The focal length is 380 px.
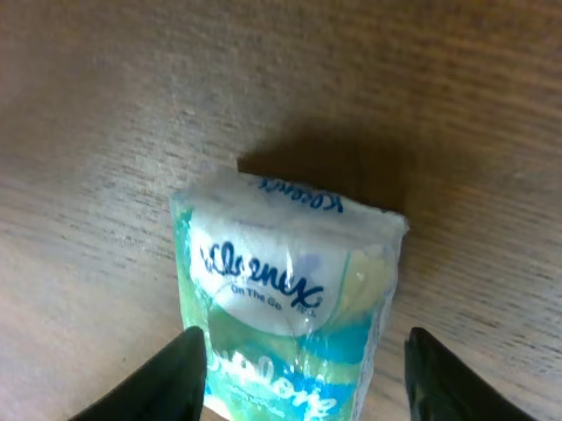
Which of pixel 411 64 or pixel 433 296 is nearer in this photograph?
pixel 411 64

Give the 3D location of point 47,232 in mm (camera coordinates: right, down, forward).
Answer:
(-98, 9, 165)

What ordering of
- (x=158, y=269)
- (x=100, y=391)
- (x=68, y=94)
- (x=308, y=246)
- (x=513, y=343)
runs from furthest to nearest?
(x=100, y=391) > (x=158, y=269) > (x=68, y=94) > (x=513, y=343) > (x=308, y=246)

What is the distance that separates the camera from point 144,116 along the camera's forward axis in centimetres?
11.4

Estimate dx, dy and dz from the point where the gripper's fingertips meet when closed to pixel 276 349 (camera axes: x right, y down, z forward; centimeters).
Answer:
(-0.6, -0.5, -1.3)

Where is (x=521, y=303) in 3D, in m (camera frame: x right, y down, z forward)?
(0.059, 0.023, 0.089)

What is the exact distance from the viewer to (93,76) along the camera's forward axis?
0.378 ft

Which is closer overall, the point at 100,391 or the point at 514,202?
the point at 514,202

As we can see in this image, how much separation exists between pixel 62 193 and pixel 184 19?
89 millimetres

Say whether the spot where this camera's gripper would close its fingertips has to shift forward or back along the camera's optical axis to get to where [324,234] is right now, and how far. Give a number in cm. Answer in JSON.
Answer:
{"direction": "back", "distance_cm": 1.9}

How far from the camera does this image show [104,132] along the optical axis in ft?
0.41

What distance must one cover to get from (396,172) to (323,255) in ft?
0.10

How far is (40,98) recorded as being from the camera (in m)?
0.13

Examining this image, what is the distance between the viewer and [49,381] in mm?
244

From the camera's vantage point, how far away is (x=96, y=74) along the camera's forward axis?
0.11 m

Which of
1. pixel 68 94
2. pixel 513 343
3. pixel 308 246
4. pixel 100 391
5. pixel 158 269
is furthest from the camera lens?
pixel 100 391

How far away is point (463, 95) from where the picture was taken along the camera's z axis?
0.07 meters

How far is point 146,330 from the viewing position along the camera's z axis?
0.17 meters

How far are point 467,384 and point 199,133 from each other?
0.09 m

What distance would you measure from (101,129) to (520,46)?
0.12 meters

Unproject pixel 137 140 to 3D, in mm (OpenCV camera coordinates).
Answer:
(-44, -21, 119)

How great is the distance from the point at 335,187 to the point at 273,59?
3.4 centimetres

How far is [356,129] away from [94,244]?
0.385ft

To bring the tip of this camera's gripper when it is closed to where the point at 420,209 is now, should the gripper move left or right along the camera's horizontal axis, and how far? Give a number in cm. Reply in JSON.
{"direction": "right", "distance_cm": 2.9}

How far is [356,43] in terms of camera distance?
3.12 inches

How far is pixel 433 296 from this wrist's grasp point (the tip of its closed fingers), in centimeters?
3.8

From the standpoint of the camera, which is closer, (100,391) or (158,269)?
(158,269)
